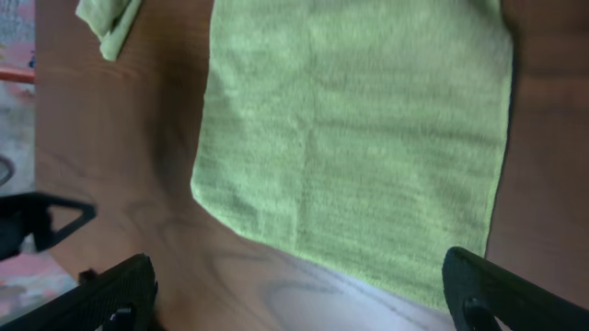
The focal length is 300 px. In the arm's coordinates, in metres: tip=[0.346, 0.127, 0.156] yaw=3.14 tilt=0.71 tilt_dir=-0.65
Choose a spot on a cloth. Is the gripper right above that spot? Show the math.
Cloth: at (352, 139)
Where the gripper would land: (413, 205)
Error right in the image ≈ -0.051 m
Error up in the image ≈ 0.053 m
Image right, in the arm's axes = (cos(yaw), sin(yaw)) = (cos(3.14), sin(3.14)) = (-1.000, 0.002)
Image up, in the arm's axes = (-sin(yaw), cos(yaw)) = (-0.002, -1.000)
Move = error right × image right + error up × image up = -0.051 × (-1.000, 0.002) + 0.053 × (-0.002, -1.000) = (0.051, -0.053) m
Goal = tip + move = (0.346, 0.127) + (0.051, -0.053) = (0.397, 0.074) m
Length of the move = √(0.051² + (-0.053)²) = 0.074 m
Lined up (within 0.02 m)? 0.074 ≥ 0.02, so no
